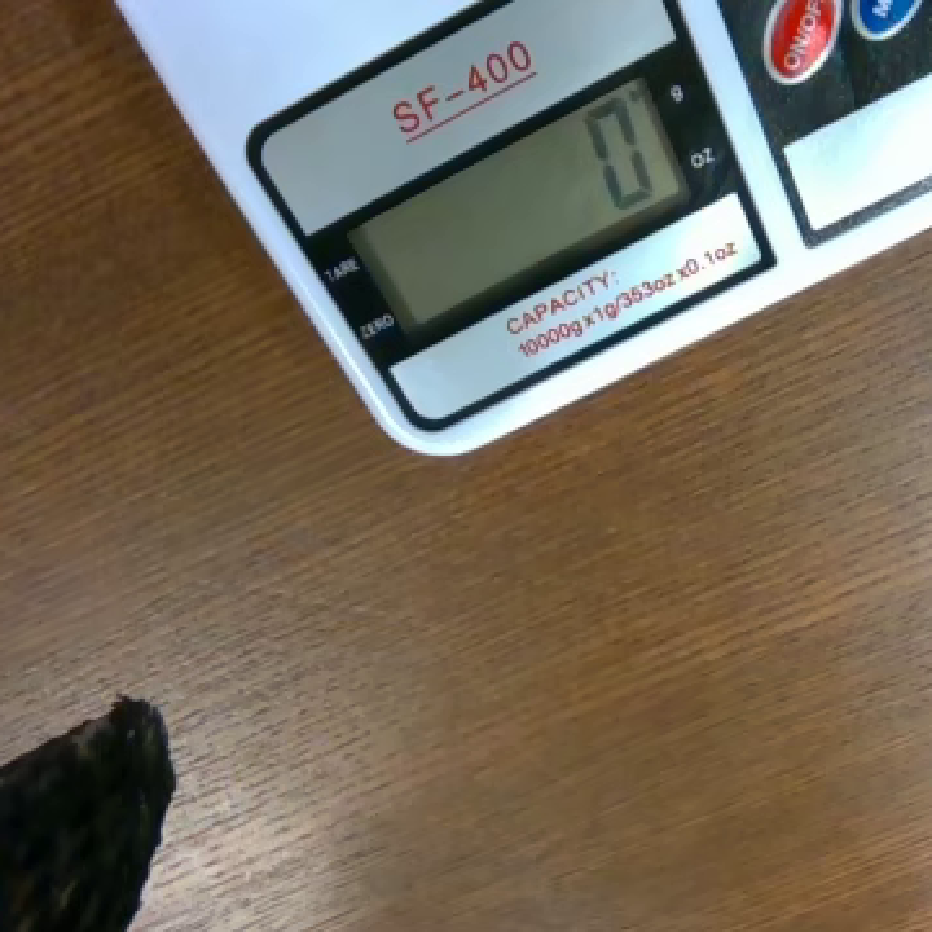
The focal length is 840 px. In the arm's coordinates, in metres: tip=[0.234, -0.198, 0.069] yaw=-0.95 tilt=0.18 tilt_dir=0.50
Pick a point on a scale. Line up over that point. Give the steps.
Scale: at (544, 179)
Spot straight below the gripper: (566, 523)
Offset right in the image: about -0.004 m
Offset up in the image: about 0.066 m
Image right, in the arm's axes = (cos(yaw), sin(yaw)) = (cos(-0.95), sin(-0.95)) = (0.582, -0.813)
Image up, in the arm's axes = (-sin(yaw), cos(yaw)) = (0.813, 0.582)
Move = offset right * image right + offset up * image up = -0.004 * (0.582, -0.813) + 0.066 * (0.813, 0.582) = (0.051, 0.042) m
New position = tip + move = (0.234, -0.198) + (0.051, 0.042) = (0.285, -0.156) m
Length of the move = sqrt(0.051^2 + 0.042^2) = 0.066 m
Lined up before moving (within 0.02 m)? 0.066 >= 0.02, so no
